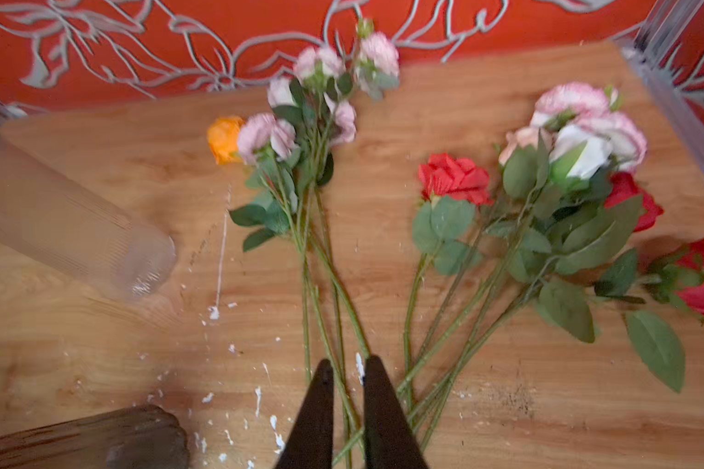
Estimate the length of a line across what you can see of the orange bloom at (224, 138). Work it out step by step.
Physical size ≈ 6.1 cm
Edges: (222, 163), (226, 117)
Size in the image = √((226 − 222)² + (163 − 117)²) = 46 px
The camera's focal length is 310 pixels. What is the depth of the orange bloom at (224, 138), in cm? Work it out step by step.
Distance from the camera = focal length × physical size ÷ size in the image = 310 × 6.1 ÷ 46 = 41.1 cm
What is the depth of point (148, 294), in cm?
37.3
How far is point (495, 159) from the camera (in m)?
0.389
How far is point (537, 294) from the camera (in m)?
0.274
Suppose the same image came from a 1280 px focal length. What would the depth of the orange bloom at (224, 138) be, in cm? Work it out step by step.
Distance from the camera = focal length × physical size ÷ size in the image = 1280 × 6.1 ÷ 46 = 169.7 cm
